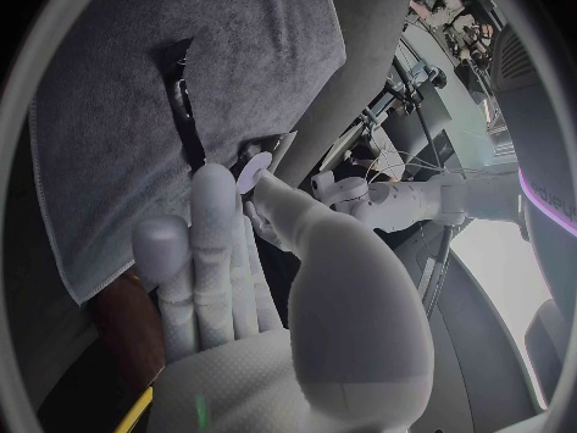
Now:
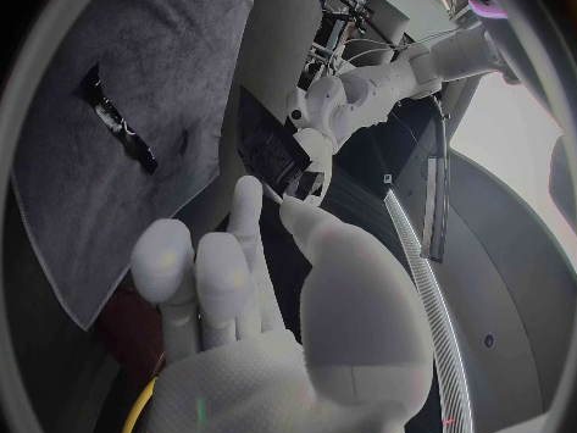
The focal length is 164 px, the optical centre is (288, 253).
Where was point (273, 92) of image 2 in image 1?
[319, 139]
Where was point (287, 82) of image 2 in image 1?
[332, 134]
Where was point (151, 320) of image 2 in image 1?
[155, 323]
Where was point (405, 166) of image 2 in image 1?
[403, 244]
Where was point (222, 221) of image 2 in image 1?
hidden
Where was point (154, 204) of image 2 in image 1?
[187, 207]
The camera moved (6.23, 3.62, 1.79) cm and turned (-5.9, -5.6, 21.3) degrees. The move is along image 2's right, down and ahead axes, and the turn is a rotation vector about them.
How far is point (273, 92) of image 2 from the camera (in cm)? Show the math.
Same point in image 1: (319, 139)
Lens distortion: too large to triangulate
Depth: about 38.3 cm
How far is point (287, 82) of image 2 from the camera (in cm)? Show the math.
Same point in image 1: (332, 134)
Lens distortion: too large to triangulate
Depth: about 42.3 cm
